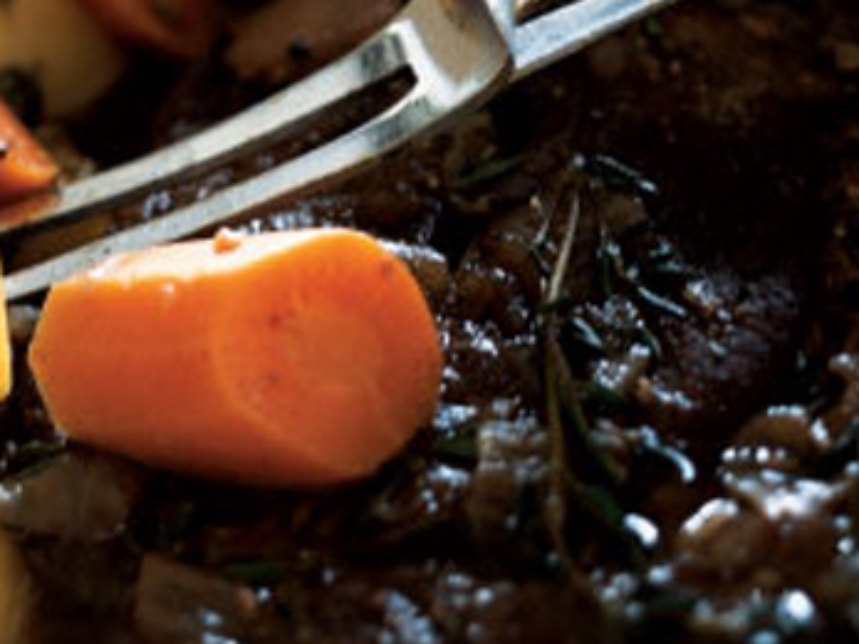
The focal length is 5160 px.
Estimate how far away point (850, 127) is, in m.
0.650
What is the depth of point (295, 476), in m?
0.609
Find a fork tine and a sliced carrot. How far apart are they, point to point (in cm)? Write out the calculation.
Fork tine: pixel (365, 137), depth ≈ 64.0 cm
Sliced carrot: pixel (246, 357), depth ≈ 60.1 cm
Gap across the image ≈ 3.2 cm
Depth gap = 64.0 − 60.1 = 3.9 cm
Total distance = √(gap across the image² + depth gap²) = √(3.2² + 3.9²) = 5.0 cm
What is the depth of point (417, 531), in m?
0.601
